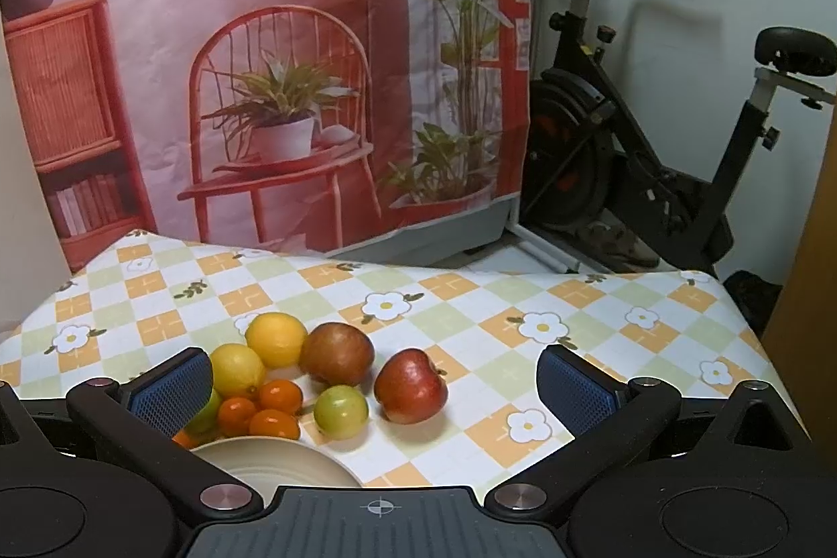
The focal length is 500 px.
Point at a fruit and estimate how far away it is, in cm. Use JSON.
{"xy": [410, 389], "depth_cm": 39.7}
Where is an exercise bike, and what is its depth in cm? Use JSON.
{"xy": [589, 161], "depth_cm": 132.5}
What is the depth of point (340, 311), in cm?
57.8
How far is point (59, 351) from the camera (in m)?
0.510
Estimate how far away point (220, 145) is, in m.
0.996
